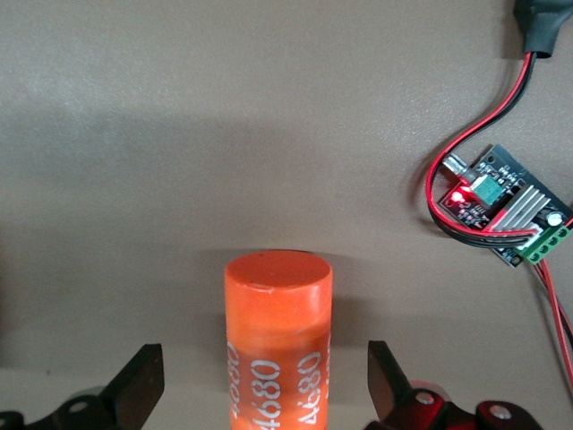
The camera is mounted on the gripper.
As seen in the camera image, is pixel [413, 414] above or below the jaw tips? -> below
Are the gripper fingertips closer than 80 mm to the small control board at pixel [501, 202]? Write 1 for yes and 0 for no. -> 0
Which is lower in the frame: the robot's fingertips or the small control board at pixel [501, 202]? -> the robot's fingertips
